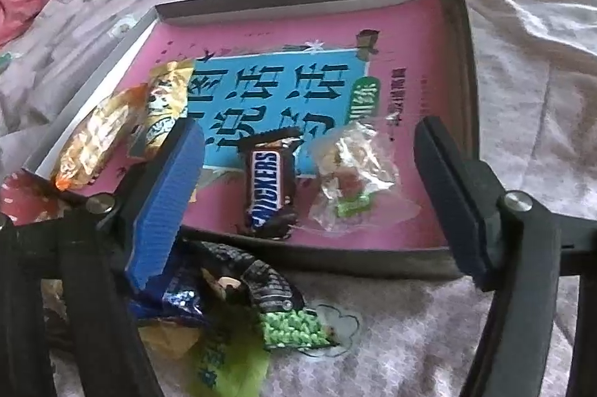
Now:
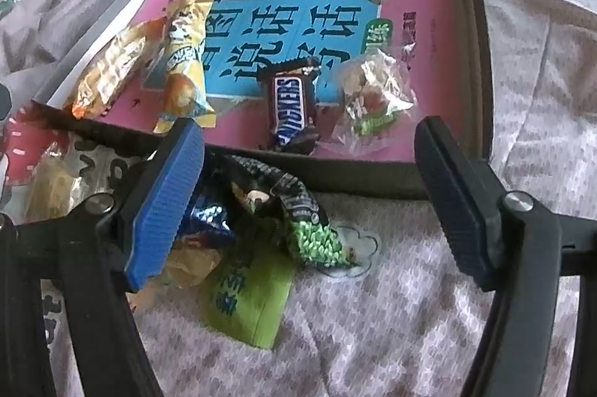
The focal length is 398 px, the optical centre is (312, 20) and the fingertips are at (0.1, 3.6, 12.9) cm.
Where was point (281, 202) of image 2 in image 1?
[250, 292]
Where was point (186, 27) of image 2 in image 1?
[165, 96]
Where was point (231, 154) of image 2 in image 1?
[201, 240]
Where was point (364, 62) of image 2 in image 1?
[341, 138]
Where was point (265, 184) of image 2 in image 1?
[236, 271]
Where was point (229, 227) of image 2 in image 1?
[201, 311]
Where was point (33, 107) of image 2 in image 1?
[23, 174]
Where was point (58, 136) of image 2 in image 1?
[48, 203]
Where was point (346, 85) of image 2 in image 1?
[322, 164]
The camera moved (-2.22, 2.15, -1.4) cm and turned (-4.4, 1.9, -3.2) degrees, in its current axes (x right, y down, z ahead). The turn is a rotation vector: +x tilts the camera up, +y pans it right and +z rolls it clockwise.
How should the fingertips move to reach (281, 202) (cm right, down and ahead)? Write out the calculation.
Match in image 1: (250, 292)
Lens distortion: too large to triangulate
Depth ≈ 15.3 cm
Right of the camera ≈ -1.3 cm
Down from the camera ≈ 7.6 cm
From the fingertips = (right, down, depth) - fingertips = (-1.3, 7.6, 15.3) - (0.1, 3.6, 12.9) = (-1.4, 4.0, 2.4) cm
Would the fingertips close on that exact spot? no
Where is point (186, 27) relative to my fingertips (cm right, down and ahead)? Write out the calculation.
Match in image 1: (165, 96)
Lens distortion: too large to triangulate
Depth ≈ 26.9 cm
Right of the camera ≈ -8.8 cm
Down from the camera ≈ 0.5 cm
From the fingertips = (right, down, depth) - fingertips = (-8.8, 0.5, 26.9) - (0.1, 3.6, 12.9) = (-8.9, -3.1, 14.0) cm
Would the fingertips close on that exact spot? no
